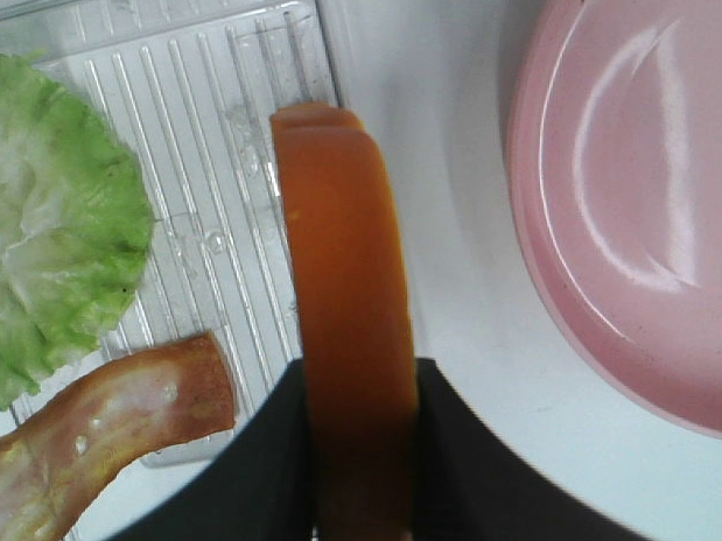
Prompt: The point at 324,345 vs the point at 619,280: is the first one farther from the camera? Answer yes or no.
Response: No

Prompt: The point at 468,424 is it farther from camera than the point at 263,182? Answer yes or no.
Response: No

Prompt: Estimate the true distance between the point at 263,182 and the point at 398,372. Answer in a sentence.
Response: The direct distance between the point at 263,182 and the point at 398,372 works out to 14.8 cm.

